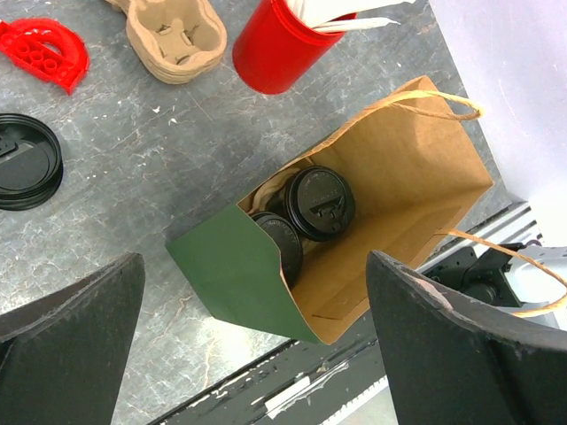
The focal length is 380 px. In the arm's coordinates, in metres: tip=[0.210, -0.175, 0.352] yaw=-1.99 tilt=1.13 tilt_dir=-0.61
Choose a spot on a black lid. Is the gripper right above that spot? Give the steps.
Black lid: pixel (5, 150)
Going straight down, the gripper lands at: (146, 285)
Gap right in the image ≈ -0.153 m
Gap up in the image ≈ 0.133 m
Image right, in the arm's axes = (cos(yaw), sin(yaw)) = (cos(-1.99), sin(-1.99)) = (-0.407, -0.913)
Image up, in the arm's axes = (-sin(yaw), cos(yaw)) = (0.913, -0.407)
Move = gap right × image right + gap up × image up = -0.153 × (-0.407, -0.913) + 0.133 × (0.913, -0.407) = (0.184, 0.086) m
Target = tip + move = (0.210, -0.175) + (0.184, 0.086) = (0.394, -0.089) m
Distance to move = √(0.184² + 0.086²) = 0.203 m
Lined up (within 0.02 m)? 0.203 ≥ 0.02, so no
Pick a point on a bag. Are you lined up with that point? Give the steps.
Bag: pixel (400, 150)
Going straight down, the gripper lands at: (146, 285)
Gap right in the image ≈ 0.208 m
Gap up in the image ≈ 0.125 m
Image right, in the arm's axes = (cos(yaw), sin(yaw)) = (cos(-1.99), sin(-1.99)) = (-0.407, -0.913)
Image up, in the arm's axes = (-sin(yaw), cos(yaw)) = (0.913, -0.407)
Move = gap right × image right + gap up × image up = 0.208 × (-0.407, -0.913) + 0.125 × (0.913, -0.407) = (0.029, -0.241) m
Target = tip + move = (0.210, -0.175) + (0.029, -0.241) = (0.239, -0.416) m
Distance to move = √(0.029² + (-0.241)²) = 0.243 m
Lined up (within 0.02 m)? 0.243 ≥ 0.02, so no
